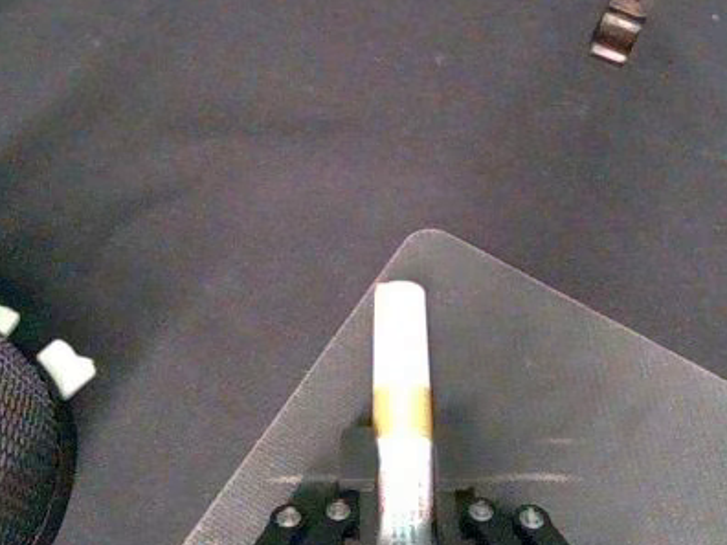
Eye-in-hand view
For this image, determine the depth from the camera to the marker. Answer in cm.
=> 16.1 cm.
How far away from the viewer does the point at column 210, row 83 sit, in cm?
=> 25.1 cm.
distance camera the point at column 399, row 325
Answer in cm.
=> 19.3 cm.
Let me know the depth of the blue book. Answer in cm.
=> This photo doesn't show any blue book.
